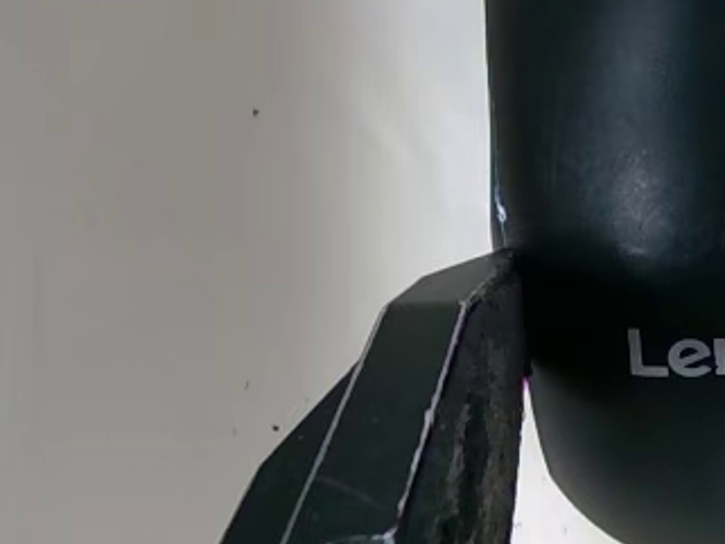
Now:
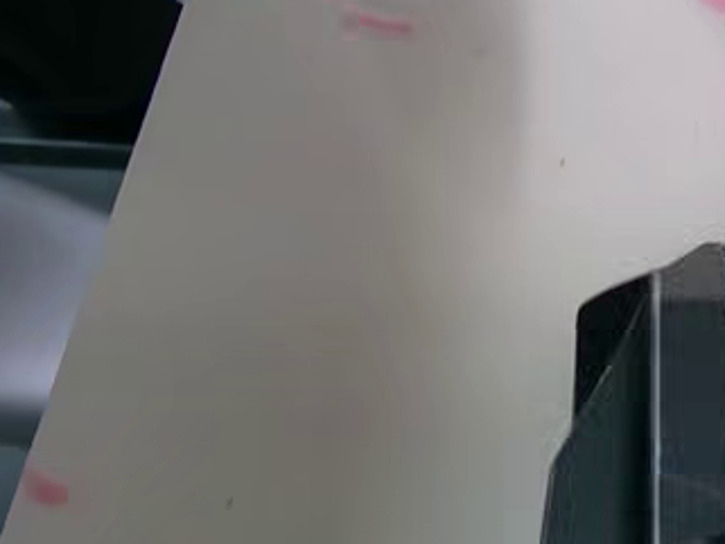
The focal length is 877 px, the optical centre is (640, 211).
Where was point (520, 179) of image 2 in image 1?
out of view
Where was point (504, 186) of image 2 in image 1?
out of view
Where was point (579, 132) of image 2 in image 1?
out of view
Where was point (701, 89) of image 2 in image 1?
out of view
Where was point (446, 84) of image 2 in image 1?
out of view
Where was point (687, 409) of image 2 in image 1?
on the gripper
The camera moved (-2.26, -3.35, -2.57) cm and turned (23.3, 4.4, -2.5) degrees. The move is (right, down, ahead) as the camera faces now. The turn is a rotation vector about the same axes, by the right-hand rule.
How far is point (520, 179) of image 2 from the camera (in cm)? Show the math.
In image 1: out of view, so can't triangulate
Depth by eye ≈ 18.5 cm
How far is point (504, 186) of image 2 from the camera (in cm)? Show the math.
In image 1: out of view, so can't triangulate
Depth by eye ≈ 18.4 cm
